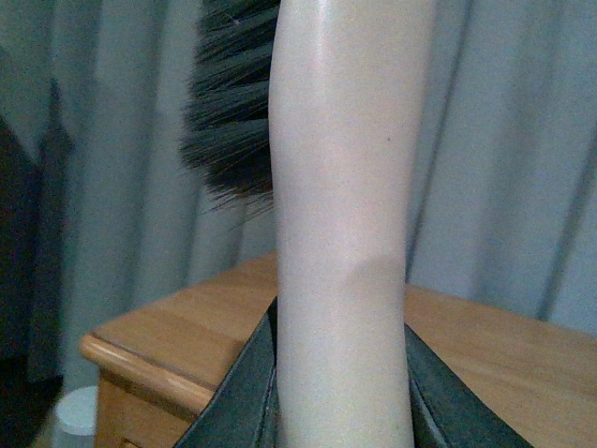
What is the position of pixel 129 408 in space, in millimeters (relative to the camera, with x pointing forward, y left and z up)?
(384, 153, -167)

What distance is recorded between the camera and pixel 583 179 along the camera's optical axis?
0.586 meters

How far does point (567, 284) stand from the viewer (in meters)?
0.605

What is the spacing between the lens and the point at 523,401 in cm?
40.6

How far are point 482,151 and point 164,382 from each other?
20.40 inches

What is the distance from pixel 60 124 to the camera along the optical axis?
83.9cm

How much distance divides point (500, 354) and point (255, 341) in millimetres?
496

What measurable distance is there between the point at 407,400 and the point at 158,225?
30.58 inches

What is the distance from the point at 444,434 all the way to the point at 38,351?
3.663 ft

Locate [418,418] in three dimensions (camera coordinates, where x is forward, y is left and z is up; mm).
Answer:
(71, -20, -32)

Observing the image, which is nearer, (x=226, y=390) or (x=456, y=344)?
(x=226, y=390)

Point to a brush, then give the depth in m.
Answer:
[345, 189], 0.073 m

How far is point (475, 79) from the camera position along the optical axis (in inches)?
23.65

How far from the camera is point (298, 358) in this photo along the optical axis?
73 millimetres

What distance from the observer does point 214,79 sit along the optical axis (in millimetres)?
107

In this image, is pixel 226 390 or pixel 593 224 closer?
pixel 226 390

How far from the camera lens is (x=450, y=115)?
0.618 metres

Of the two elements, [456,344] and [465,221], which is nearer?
[456,344]
